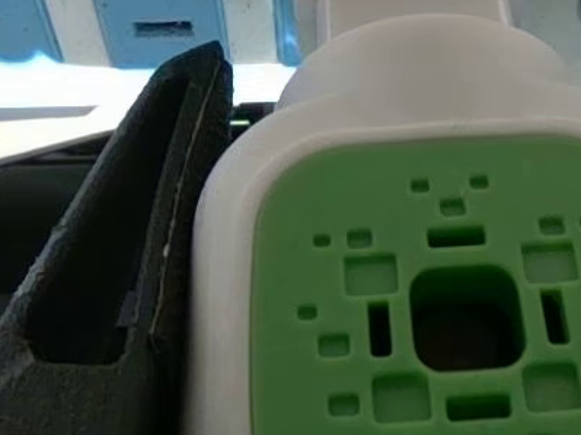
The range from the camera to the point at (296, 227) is 8.8 cm.
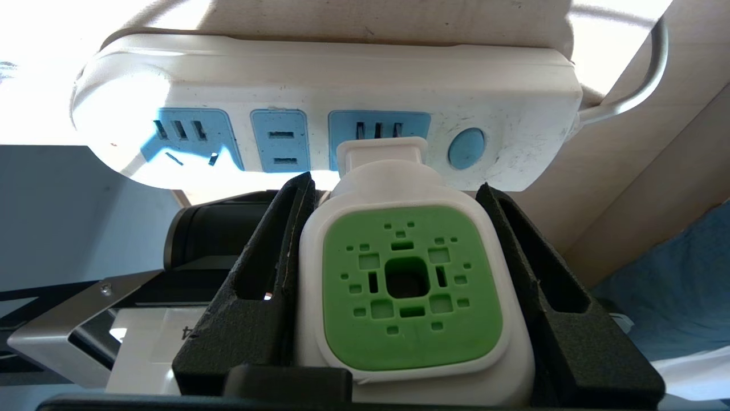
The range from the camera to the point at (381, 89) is 15.4 cm.
